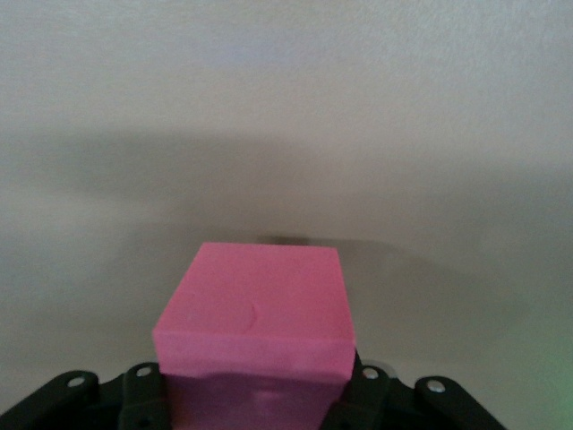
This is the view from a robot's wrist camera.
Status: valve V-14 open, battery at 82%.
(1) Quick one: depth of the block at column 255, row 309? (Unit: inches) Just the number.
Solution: 4.5
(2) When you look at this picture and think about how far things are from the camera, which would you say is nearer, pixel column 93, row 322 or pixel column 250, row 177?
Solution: pixel column 250, row 177
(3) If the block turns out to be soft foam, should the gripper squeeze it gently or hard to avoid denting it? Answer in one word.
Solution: Gently
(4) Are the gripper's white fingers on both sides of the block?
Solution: There are fingers on both sides of the block, but they are black, not white.
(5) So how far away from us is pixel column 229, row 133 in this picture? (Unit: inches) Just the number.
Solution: 6.6
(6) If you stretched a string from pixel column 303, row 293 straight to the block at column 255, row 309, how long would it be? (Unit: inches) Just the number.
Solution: 0.8
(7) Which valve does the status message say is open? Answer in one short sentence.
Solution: The open valve is V-14.
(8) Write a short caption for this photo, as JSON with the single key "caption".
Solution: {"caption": "A pink block at a robot gripper against a plain pale background"}
